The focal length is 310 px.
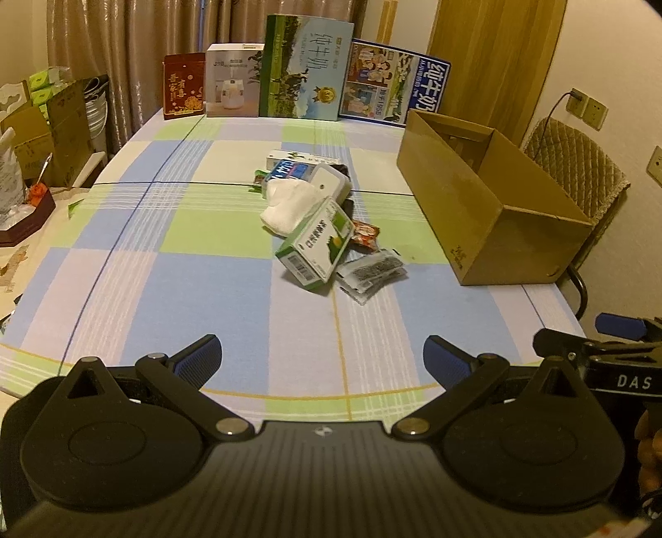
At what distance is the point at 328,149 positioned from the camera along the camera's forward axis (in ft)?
2.04

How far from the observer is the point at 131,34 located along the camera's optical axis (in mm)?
1029

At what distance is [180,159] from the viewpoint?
0.53m

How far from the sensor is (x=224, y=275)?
34.5 centimetres

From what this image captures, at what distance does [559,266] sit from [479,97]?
0.73 m

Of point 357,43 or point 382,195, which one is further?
point 357,43

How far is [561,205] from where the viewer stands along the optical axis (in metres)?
0.40

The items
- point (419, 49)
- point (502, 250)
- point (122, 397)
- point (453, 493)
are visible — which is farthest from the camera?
point (419, 49)

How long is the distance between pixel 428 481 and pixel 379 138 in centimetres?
75.8

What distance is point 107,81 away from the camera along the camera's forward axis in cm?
111.9

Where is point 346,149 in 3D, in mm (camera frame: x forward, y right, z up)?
(636, 49, 245)

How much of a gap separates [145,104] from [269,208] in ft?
5.08

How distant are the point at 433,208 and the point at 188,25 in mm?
1533

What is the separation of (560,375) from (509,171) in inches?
23.44

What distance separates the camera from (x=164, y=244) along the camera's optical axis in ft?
1.20

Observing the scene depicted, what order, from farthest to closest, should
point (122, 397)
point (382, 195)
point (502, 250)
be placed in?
point (382, 195), point (502, 250), point (122, 397)

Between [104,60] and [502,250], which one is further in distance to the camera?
[104,60]

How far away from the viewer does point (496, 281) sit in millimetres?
389

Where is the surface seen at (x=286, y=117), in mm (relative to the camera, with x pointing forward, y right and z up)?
(722, -93, 369)

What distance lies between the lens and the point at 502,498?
0.112ft

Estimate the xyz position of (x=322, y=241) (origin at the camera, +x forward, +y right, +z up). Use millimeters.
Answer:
(348, -1, 24)

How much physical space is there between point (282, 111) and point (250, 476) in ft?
2.60

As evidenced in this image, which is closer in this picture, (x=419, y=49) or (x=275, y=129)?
(x=275, y=129)
